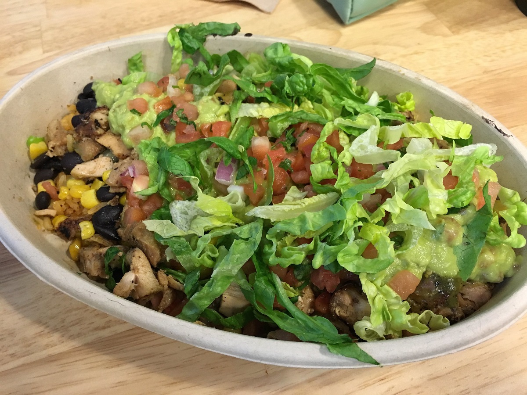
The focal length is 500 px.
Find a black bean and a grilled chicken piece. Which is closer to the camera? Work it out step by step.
Black bean: at (107, 221), depth ≈ 21.2 cm
Grilled chicken piece: at (137, 277), depth ≈ 19.1 cm
Comparison: 19.1 < 21.2
Closer to the camera: grilled chicken piece
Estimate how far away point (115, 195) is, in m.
0.22
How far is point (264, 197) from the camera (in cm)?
20.0
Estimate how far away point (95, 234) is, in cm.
21.5
